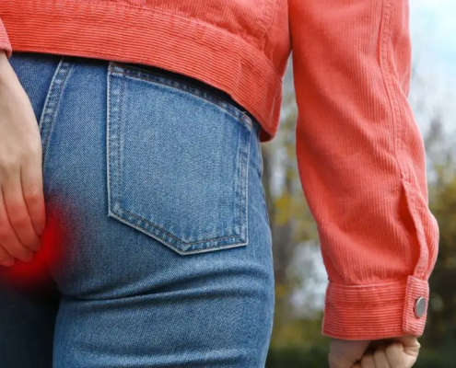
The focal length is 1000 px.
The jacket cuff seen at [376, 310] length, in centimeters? Approx. 10.4 cm
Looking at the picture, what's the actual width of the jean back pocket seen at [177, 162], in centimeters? Approx. 14.7 cm
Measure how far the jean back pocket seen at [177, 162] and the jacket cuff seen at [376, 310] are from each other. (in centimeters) Approx. 26.2 cm
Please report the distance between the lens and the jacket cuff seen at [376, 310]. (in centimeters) Approx. 101.0 cm
